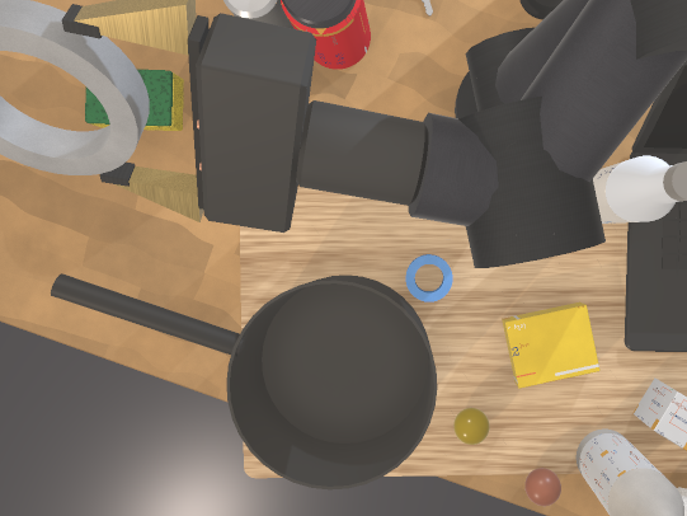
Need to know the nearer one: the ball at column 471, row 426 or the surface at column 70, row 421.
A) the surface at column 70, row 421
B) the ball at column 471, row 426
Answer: B
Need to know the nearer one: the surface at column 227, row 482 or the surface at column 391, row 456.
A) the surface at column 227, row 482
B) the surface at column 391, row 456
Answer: B
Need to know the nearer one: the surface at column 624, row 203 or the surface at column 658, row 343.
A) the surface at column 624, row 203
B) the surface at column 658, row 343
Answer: A
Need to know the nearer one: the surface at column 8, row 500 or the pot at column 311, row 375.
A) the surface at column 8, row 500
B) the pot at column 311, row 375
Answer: B
